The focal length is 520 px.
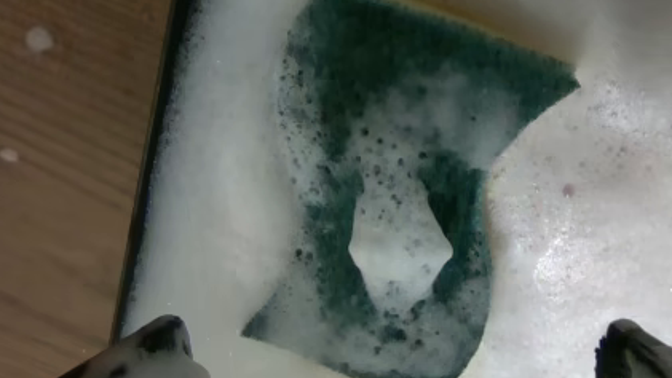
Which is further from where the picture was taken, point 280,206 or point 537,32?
point 280,206

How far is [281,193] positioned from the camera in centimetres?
15.4

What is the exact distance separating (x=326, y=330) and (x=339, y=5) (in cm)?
10.0

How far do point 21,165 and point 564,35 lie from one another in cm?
20.2

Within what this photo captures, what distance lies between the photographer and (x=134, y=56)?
0.181m

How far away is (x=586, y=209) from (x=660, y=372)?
65 mm

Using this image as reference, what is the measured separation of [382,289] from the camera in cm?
15.5

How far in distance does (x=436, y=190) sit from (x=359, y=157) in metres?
0.023

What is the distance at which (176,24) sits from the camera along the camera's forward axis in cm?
17.1

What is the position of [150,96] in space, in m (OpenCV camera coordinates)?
(-0.064, -0.032, 0.186)

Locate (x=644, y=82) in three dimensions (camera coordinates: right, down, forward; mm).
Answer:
(73, -25, 115)

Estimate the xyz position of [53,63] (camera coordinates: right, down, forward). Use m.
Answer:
(-0.098, -0.044, 0.191)

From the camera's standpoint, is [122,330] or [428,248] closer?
[428,248]

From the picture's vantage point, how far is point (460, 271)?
149 mm

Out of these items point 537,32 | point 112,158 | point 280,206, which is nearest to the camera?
point 537,32

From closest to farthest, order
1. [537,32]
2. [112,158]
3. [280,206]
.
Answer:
1. [537,32]
2. [280,206]
3. [112,158]

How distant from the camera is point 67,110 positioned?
19.8 centimetres

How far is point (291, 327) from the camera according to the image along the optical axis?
173mm

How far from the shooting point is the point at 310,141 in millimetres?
141

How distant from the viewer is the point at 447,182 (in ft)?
0.452

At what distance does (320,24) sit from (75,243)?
153mm

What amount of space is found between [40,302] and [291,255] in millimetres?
144

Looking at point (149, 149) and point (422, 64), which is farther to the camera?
point (149, 149)
